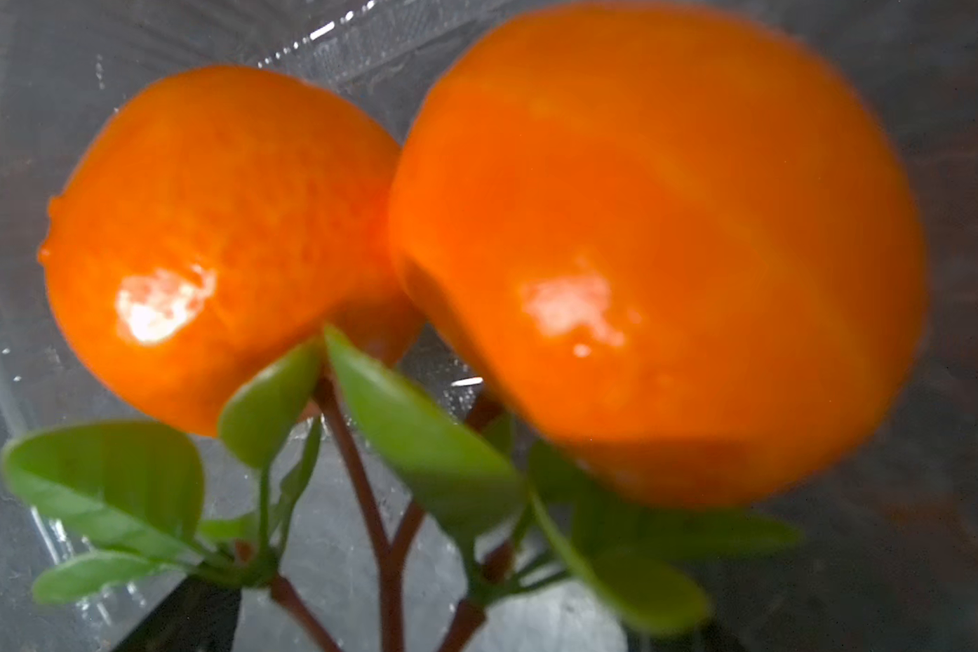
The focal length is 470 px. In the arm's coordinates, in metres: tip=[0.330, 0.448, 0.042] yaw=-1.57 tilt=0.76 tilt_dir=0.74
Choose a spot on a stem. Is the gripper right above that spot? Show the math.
Stem: at (470, 615)
Going straight down, the gripper lands at: (495, 533)
Offset right in the image ≈ 0.011 m, ignoring height (the point only appears left of the landing spot because of the viewpoint)
Offset up in the image ≈ -0.001 m
Image right, in the arm's axes = (cos(yaw), sin(yaw)) = (cos(-1.57), sin(-1.57)) = (0.001, -1.000)
Image up, in the arm's axes = (-sin(yaw), cos(yaw)) = (1.000, 0.001)
Move = offset right · image right + offset up · image up = 0.011 · (0.001, -1.000) + (-0.001) · (1.000, 0.001) = (-0.001, -0.011) m
Goal = tip + move = (0.330, 0.448) + (-0.001, -0.011) = (0.329, 0.437) m
Length of the move = √((-0.001)² + (-0.011)²) = 0.011 m
Lined up (within 0.02 m)? 0.011 < 0.02, so yes
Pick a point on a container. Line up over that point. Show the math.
Container: at (947, 609)
Going straight down, the gripper lands at: (495, 533)
Offset right in the image ≈ 0.080 m
Offset up in the image ≈ 0.005 m, ignoring height (the point only appears below the landing spot because of the viewpoint)
Image right, in the arm's axes = (cos(yaw), sin(yaw)) = (cos(-1.57), sin(-1.57)) = (0.001, -1.000)
Image up, in the arm's axes = (-sin(yaw), cos(yaw)) = (1.000, 0.001)
Move = offset right · image right + offset up · image up = 0.080 · (0.001, -1.000) + 0.005 · (1.000, 0.001) = (0.005, -0.080) m
Goal = tip + move = (0.330, 0.448) + (0.005, -0.080) = (0.335, 0.368) m
Length of the move = √(0.005² + (-0.080)²) = 0.080 m
Lined up before the move (within 0.02 m)? 0.080 ≥ 0.02, so no
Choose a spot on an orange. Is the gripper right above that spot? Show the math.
Orange: at (657, 229)
Going straight down, the gripper lands at: (495, 533)
Offset right in the image ≈ 0.046 m
Offset up in the image ≈ 0.057 m
Image right, in the arm's axes = (cos(yaw), sin(yaw)) = (cos(-1.57), sin(-1.57)) = (0.001, -1.000)
Image up, in the arm's axes = (-sin(yaw), cos(yaw)) = (1.000, 0.001)
Move = offset right · image right + offset up · image up = 0.046 · (0.001, -1.000) + 0.057 · (1.000, 0.001) = (0.057, -0.046) m
Goal = tip + move = (0.330, 0.448) + (0.057, -0.046) = (0.387, 0.402) m
Length of the move = √(0.057² + (-0.046)²) = 0.073 m
Lined up (within 0.02 m)? 0.073 ≥ 0.02, so no
